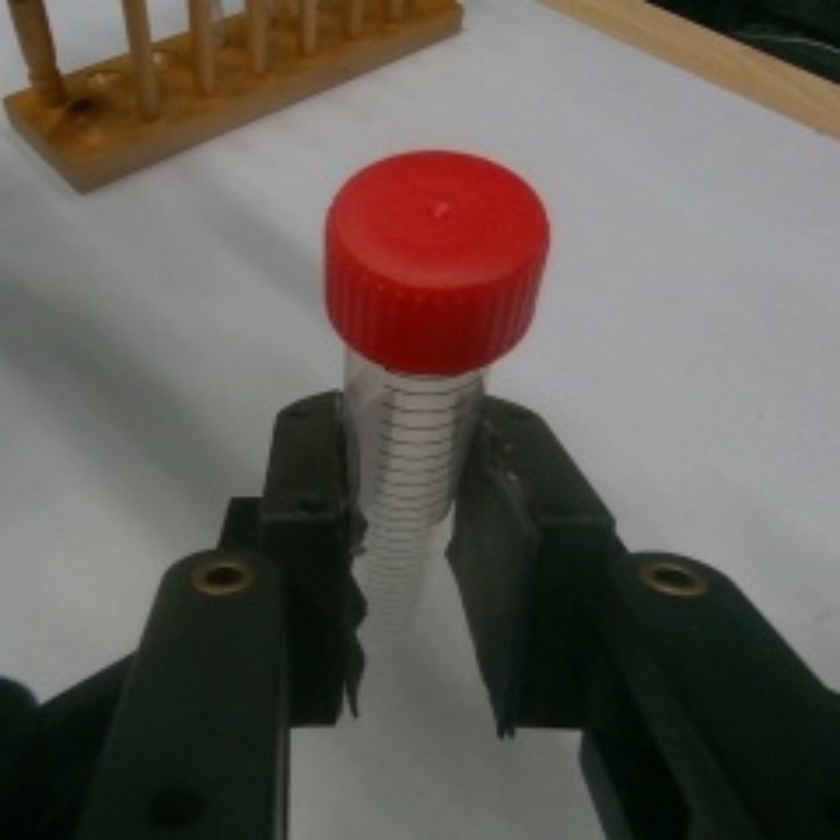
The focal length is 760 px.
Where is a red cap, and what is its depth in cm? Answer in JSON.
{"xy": [435, 232], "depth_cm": 5.6}
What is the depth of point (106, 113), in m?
0.34
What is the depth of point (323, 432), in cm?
9.1
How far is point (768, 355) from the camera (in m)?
0.28
